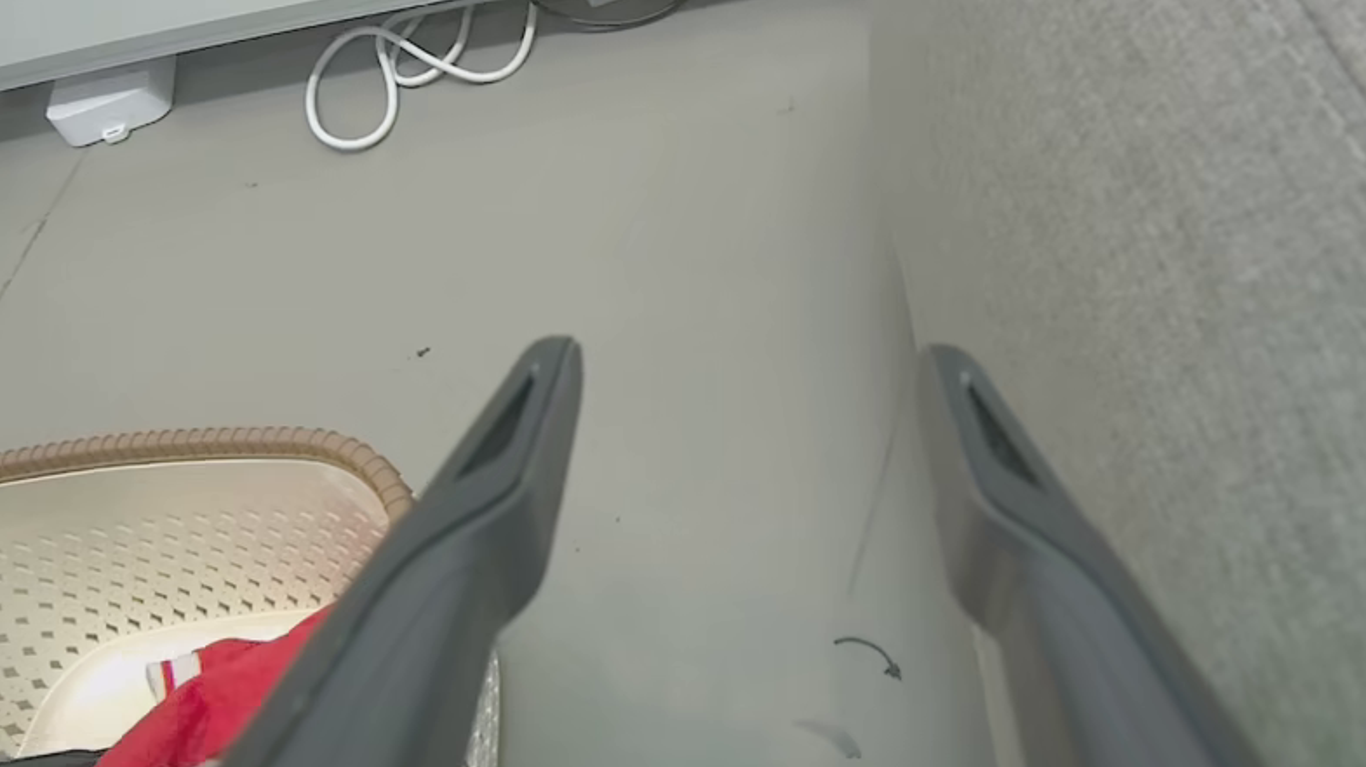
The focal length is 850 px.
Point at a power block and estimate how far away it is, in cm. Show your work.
Location: (110, 103)
Endpoints: (48, 119), (172, 93)
Span in the image = sqrt((172 - 48)^2 + (119 - 93)^2) = 127 px
True span: about 10.0 cm
Distance from the camera = focal length * true span / span in the image = 850 * 10.0 / 127 = 66.9 cm
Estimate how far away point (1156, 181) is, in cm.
14.2
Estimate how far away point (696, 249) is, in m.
0.556
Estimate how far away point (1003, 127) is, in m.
0.198
